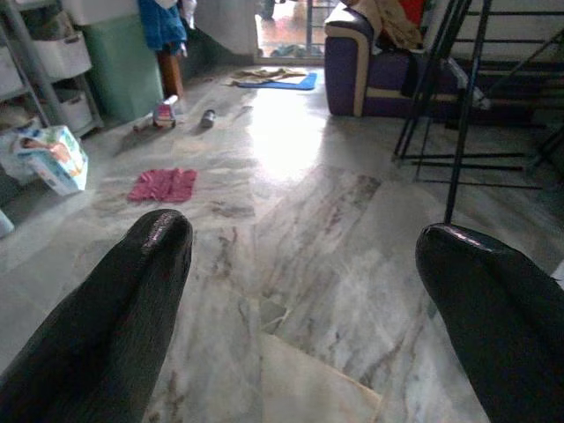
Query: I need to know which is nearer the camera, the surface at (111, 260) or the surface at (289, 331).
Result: The surface at (111, 260)
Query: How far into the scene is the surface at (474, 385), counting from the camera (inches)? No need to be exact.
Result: 3 in
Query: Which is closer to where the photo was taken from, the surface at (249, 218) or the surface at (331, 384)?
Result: The surface at (331, 384)
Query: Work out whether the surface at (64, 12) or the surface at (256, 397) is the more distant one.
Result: The surface at (64, 12)
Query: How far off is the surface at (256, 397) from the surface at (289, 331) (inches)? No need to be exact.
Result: 7 in
